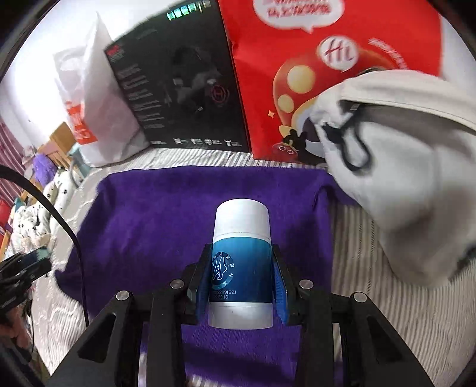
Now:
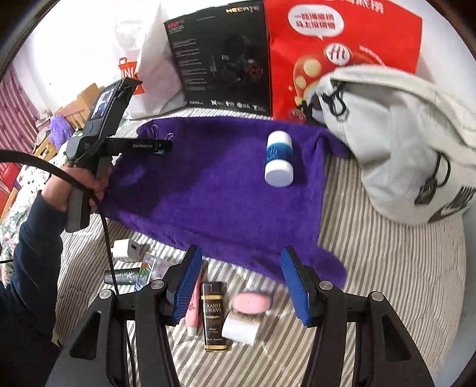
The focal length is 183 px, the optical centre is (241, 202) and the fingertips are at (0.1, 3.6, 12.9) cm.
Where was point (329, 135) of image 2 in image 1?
[335, 185]
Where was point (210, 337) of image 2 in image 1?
out of view
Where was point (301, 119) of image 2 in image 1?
[291, 155]
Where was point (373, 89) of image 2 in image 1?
[412, 117]
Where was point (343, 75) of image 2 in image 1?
[360, 92]
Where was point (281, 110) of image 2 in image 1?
[262, 145]
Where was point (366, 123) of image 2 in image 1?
[401, 175]
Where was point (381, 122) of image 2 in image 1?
[421, 170]
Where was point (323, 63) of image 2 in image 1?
[318, 70]
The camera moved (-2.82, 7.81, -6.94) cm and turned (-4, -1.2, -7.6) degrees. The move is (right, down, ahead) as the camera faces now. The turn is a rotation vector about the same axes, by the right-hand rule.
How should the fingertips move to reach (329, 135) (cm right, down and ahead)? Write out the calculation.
Same point in image 1: (335, 185)
Lens distortion: too large to triangulate
Depth ≈ 23.0 cm
Right of the camera ≈ 12.6 cm
Down from the camera ≈ -9.7 cm
Offset = (right, down, depth) − fingertips = (12.6, -9.7, 23.0) − (0.1, 3.6, 12.9) = (12.5, -13.3, 10.1) cm
Between the fingers? no
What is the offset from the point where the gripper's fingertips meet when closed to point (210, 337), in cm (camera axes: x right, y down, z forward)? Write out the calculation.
Same point in image 1: out of view, so can't triangulate
Depth ≈ 14.6 cm
Right of the camera ≈ -3.2 cm
Down from the camera ≈ 13.6 cm
Offset = (right, down, depth) − fingertips = (-3.2, 13.6, 14.6) − (0.1, 3.6, 12.9) = (-3.3, 10.0, 1.7) cm
Between the fingers? no
